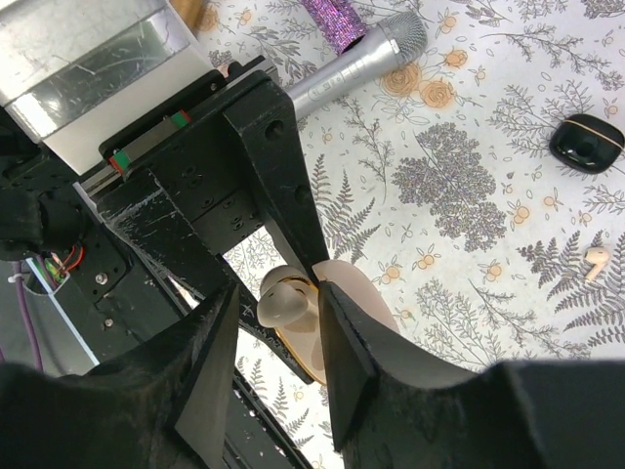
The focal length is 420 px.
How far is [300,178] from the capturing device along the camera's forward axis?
0.164m

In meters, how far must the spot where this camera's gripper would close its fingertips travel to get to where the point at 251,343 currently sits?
0.330

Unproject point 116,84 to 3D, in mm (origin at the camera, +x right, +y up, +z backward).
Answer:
(-57, 43, -118)

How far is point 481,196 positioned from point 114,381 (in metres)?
0.411

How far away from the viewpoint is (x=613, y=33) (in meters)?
0.405

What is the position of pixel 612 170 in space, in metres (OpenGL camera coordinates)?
(0.269, 0.057, -0.399)

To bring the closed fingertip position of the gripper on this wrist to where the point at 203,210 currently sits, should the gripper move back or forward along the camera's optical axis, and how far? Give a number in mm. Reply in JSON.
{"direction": "forward", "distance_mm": 28}

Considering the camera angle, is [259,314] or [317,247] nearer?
[259,314]

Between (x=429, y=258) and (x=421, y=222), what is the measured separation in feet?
0.120

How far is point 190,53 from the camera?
0.442 ft

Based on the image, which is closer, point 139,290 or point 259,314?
point 259,314

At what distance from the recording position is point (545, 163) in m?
0.410

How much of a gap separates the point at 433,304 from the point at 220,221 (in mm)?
290

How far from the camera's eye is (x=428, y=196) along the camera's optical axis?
0.430m

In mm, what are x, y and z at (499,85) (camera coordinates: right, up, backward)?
(179, 144, -422)

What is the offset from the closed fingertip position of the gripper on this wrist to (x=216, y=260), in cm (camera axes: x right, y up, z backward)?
(-2.5, 1.0, -1.0)

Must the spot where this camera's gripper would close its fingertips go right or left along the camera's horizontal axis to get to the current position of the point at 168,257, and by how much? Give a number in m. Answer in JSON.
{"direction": "left", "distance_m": 0.039}

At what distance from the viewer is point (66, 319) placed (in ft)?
1.661

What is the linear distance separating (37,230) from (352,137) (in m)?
0.337

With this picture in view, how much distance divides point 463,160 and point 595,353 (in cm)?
21.0

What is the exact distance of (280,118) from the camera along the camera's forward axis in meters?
0.143

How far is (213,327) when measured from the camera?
3.89 inches

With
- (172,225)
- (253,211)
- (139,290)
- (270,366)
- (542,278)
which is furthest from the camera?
(139,290)

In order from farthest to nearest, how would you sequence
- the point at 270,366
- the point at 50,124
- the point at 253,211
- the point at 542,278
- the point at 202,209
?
the point at 270,366 → the point at 542,278 → the point at 253,211 → the point at 202,209 → the point at 50,124

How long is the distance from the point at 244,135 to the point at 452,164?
33.2cm

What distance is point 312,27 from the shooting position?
462 mm
